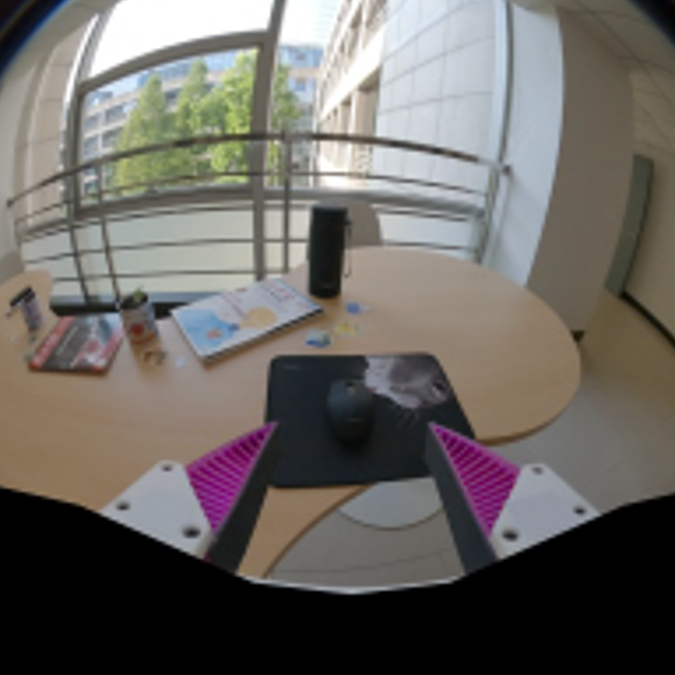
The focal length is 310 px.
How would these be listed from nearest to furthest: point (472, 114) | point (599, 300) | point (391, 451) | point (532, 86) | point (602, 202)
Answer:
point (391, 451), point (532, 86), point (602, 202), point (472, 114), point (599, 300)

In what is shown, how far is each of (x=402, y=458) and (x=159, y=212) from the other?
193.8 cm

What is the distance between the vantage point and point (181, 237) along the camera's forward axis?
1.701 meters

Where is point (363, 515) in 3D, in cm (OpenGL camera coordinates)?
(8.9, -65.8, -99.7)

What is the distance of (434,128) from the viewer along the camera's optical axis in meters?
2.405

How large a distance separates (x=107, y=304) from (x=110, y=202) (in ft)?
2.527

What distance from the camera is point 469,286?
2.748 ft

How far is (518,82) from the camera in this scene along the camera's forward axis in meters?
1.179

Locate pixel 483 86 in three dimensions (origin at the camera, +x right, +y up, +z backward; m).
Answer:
(1.107, 1.916, -1.542)

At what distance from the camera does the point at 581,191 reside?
48.68 inches

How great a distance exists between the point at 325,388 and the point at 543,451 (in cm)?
132.6

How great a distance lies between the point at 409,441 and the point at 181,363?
1.314 ft

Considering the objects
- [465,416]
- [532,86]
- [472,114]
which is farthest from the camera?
[472,114]

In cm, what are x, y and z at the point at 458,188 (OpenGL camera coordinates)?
(78.1, 95.9, -171.1)

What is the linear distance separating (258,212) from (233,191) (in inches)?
8.16

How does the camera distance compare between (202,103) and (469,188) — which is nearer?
(202,103)

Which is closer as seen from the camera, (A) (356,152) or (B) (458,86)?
(A) (356,152)

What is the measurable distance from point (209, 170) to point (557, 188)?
2028 mm

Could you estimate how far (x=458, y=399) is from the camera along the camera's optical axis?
47.5 centimetres

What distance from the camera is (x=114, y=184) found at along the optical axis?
139.8 cm

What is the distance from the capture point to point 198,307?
0.626 metres

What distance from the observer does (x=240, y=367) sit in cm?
50.8

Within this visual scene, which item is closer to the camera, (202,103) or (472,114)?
(202,103)
